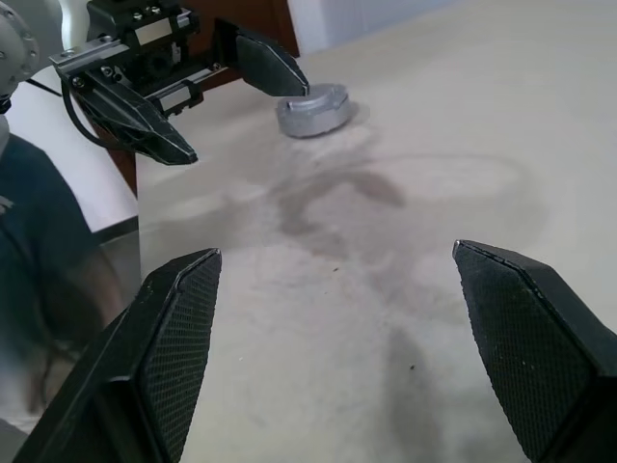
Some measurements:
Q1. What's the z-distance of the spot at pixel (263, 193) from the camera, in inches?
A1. Around 15.4 in

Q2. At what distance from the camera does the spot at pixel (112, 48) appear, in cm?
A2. Around 19.1 cm

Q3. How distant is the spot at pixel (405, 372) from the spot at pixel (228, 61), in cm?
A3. Around 20.9 cm

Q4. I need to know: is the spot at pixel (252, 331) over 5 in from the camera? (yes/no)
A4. Yes

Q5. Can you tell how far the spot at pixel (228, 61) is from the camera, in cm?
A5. Around 22.6 cm

